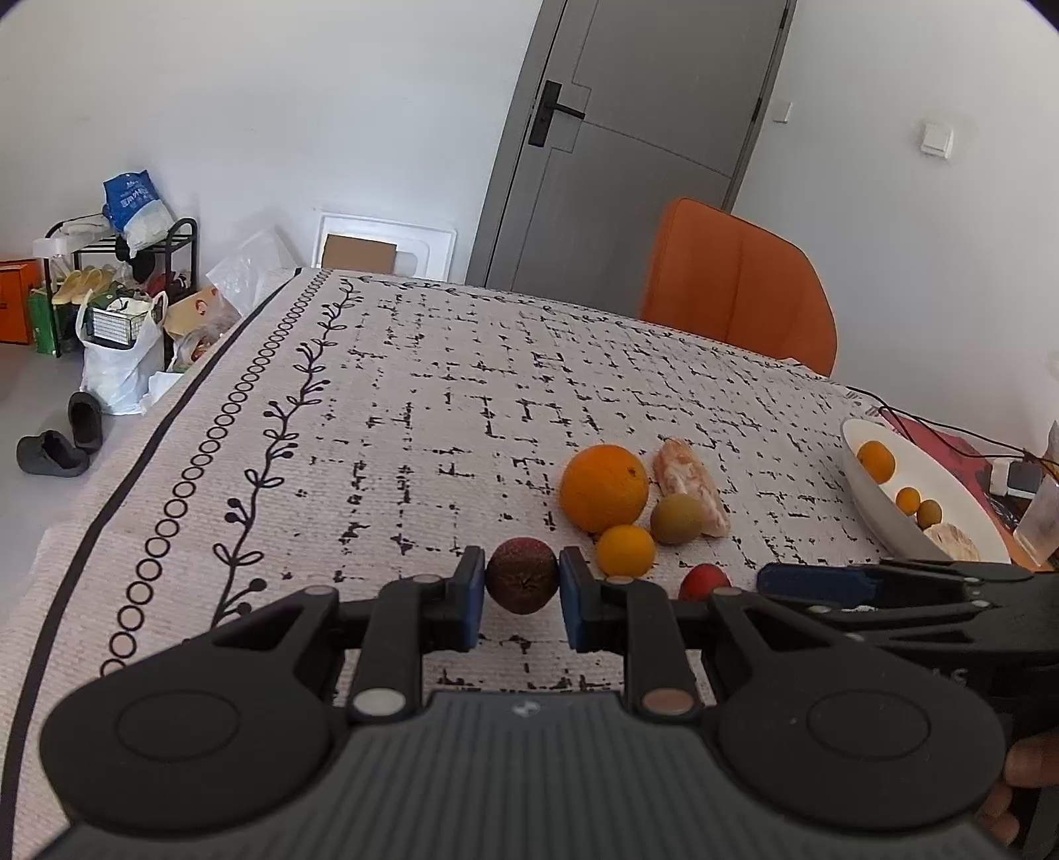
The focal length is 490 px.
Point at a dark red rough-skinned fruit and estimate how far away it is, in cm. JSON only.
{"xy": [521, 574], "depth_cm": 13.7}
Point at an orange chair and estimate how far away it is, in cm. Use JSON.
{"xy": [738, 285], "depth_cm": 82.4}
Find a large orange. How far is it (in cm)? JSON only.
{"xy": [604, 488], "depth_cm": 20.9}
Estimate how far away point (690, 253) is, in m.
0.719
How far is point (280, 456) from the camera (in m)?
0.206
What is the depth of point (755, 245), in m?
0.813
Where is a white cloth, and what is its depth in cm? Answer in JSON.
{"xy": [398, 424], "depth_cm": 25.3}
